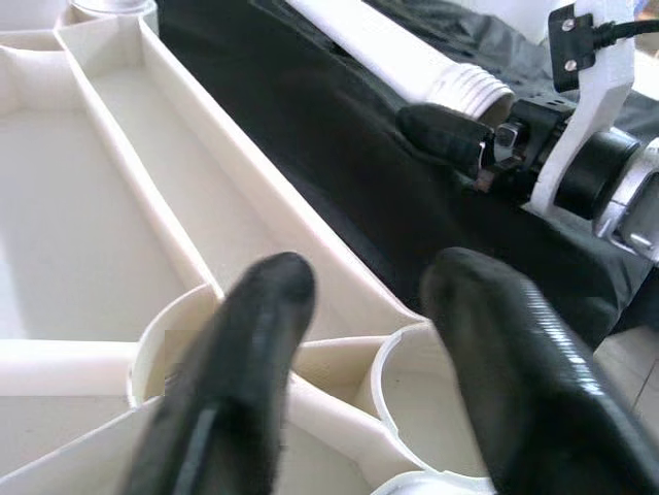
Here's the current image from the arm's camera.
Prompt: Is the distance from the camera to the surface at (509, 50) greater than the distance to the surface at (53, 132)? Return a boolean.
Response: true

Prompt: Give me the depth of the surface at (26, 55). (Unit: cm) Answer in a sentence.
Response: From the look of it, the surface at (26, 55) is 25.4 centimeters from the camera.

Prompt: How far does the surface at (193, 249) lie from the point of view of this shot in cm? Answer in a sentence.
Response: Measured from the camera, the surface at (193, 249) is 18.5 centimeters away.

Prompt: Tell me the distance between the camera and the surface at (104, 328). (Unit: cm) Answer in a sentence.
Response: The z-distance from the camera to the surface at (104, 328) is 17.0 centimeters.

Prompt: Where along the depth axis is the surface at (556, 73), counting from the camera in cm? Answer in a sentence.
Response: The z-distance from the camera to the surface at (556, 73) is 20.7 centimeters.

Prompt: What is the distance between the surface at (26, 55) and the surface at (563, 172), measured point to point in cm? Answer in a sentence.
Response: The straight-line distance between the surface at (26, 55) and the surface at (563, 172) is 31.9 centimeters.

